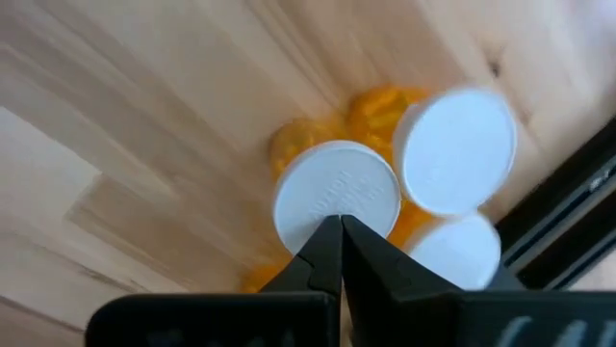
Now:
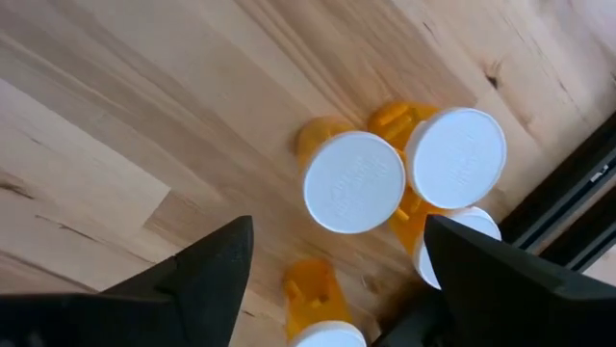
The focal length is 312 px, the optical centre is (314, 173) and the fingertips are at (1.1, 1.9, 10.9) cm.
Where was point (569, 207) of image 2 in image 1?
[565, 215]
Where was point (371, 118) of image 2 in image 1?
[354, 101]
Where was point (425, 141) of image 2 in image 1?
[417, 132]
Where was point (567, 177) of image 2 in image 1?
[565, 183]
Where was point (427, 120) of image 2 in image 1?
[419, 104]
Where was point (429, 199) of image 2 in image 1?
[422, 203]
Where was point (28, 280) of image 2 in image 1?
out of view
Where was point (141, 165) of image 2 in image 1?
[65, 142]
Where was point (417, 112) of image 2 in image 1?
[407, 99]
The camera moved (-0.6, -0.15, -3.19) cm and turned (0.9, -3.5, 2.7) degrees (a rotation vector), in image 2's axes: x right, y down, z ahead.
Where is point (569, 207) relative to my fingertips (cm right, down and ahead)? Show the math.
Match in image 1: (565, 215)
Lens distortion: small
Without the rotation = (565, 215) rotated by (-0.9, 3.5, -2.7) degrees = (601, 209)
Parallax in x = 601 - 569 = 32 px
Pixels from centre = 601 - 314 = 287 px
Depth = (focal length * move right - pixels from centre * move ahead) / parallax = (312 * (-0.6) - 287 * (-3.19)) / 32 = (-187.2 - (-915.53)) / 32 = 728.33 / 32 = 22.8 cm
Right of the camera ≈ 18.9 cm
Down from the camera ≈ 2.6 cm
From the fingertips = (right, down, depth) - fingertips = (18.9, 2.6, 22.8) - (1.1, 1.9, 10.9) = (17.8, 0.7, 11.9) cm
Between the fingers? no
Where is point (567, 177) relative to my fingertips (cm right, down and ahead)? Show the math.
Match in image 1: (565, 183)
Lens distortion: small
Without the rotation = (565, 183) rotated by (-0.9, 3.5, -2.7) degrees = (598, 176)
Parallax in x = 598 - 567 = 31 px
Pixels from centre = 598 - 314 = 284 px
Depth = (focal length * move right - pixels from centre * move ahead) / parallax = (312 * (-0.6) - 284 * (-3.19)) / 31 = (-187.2 - (-905.96)) / 31 = 718.76 / 31 = 23.2 cm
Right of the camera ≈ 19.1 cm
Down from the camera ≈ 0.4 cm
From the fingertips = (right, down, depth) - fingertips = (19.1, 0.4, 23.2) - (1.1, 1.9, 10.9) = (18.0, -1.5, 12.3) cm
Between the fingers? no
